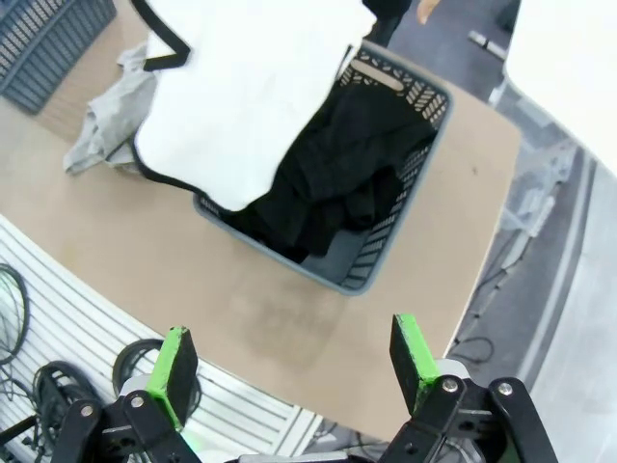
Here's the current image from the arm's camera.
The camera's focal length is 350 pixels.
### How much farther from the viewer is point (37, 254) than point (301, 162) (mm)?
255 mm

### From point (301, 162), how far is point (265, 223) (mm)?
92 mm

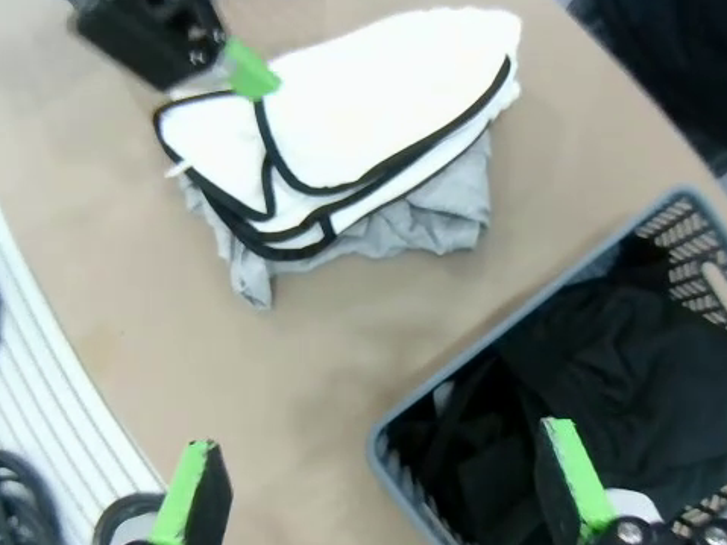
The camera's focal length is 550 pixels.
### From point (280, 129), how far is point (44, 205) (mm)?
265 mm

